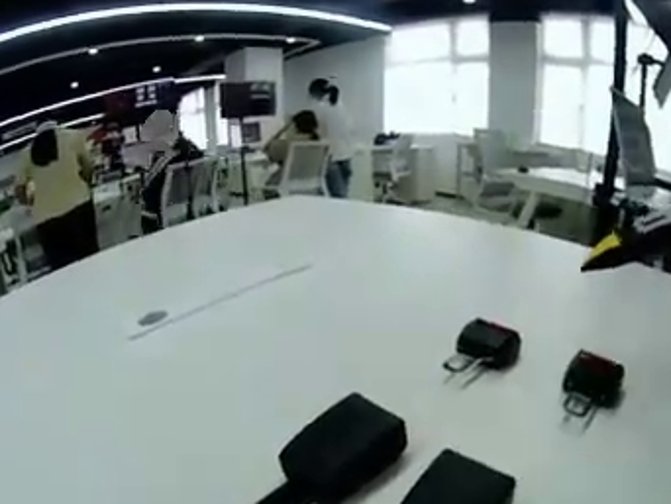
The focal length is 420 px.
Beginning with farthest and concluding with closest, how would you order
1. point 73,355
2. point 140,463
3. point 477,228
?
point 477,228, point 73,355, point 140,463

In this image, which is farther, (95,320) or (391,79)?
(391,79)

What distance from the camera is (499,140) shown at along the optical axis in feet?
9.853

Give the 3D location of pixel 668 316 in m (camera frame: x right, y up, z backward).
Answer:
(0.443, -0.058, -0.424)

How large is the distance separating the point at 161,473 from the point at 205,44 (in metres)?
6.552

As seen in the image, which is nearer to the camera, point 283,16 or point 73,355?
point 73,355

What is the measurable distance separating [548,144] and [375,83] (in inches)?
98.96

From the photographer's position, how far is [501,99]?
414.0cm

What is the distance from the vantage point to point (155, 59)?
5679 millimetres

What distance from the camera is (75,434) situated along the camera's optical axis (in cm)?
30.5

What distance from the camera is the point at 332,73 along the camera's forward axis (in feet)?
19.210

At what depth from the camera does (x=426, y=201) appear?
15.385 ft

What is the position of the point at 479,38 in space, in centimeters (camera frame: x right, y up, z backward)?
(154.5, 261.2, -422.1)

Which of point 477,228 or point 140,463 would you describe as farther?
point 477,228

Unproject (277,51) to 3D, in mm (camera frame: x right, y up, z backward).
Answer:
(-952, 3214, -6010)

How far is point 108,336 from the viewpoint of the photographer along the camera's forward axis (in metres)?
0.493

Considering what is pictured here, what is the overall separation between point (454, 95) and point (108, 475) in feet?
16.587

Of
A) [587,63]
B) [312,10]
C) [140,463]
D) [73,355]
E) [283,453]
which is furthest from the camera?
[312,10]

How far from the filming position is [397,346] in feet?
1.318

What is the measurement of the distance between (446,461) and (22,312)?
0.813 m

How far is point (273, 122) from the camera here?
17.797 ft

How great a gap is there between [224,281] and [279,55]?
20.790 ft

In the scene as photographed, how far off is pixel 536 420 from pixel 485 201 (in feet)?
8.720
